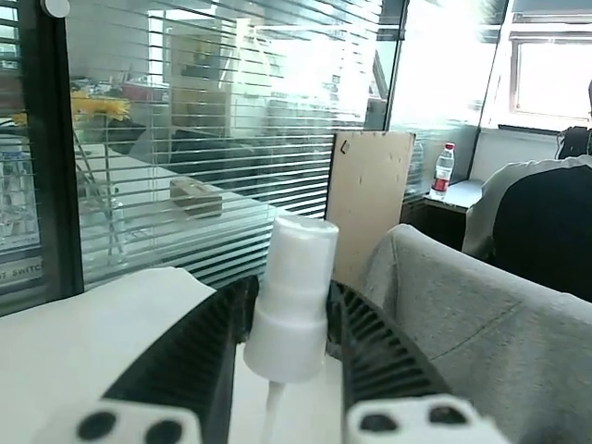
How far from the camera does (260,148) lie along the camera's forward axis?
0.95 metres

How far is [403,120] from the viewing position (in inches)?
59.14

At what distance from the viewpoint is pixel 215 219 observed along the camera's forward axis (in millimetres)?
898

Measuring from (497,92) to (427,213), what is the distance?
89.4 centimetres

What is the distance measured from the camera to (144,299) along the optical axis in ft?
2.15

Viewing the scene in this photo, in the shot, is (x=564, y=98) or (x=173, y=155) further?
(x=564, y=98)

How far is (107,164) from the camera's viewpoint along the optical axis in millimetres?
685

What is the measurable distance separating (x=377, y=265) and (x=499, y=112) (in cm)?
207.2

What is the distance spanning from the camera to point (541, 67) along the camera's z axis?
2.12 meters

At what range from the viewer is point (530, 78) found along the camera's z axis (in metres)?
2.16

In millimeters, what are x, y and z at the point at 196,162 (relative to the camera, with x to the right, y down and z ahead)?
(-210, -119, 825)

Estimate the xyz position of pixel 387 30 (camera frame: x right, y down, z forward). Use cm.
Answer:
(25.1, -57.1, 125.0)

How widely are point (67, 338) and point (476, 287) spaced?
52.0cm

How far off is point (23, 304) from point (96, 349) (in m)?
0.18

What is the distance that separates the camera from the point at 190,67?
2.490 feet

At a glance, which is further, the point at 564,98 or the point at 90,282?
the point at 564,98

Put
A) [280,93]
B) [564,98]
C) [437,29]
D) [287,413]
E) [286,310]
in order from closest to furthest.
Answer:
[286,310] < [287,413] < [280,93] < [437,29] < [564,98]

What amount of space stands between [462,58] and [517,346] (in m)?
1.61

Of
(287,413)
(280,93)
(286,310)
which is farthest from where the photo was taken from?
(280,93)

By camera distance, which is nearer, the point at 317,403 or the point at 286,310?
the point at 286,310

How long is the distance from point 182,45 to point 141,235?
345mm

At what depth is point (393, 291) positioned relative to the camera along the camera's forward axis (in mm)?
560

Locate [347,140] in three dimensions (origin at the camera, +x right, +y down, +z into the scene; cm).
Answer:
(11.4, -21.2, 107.3)
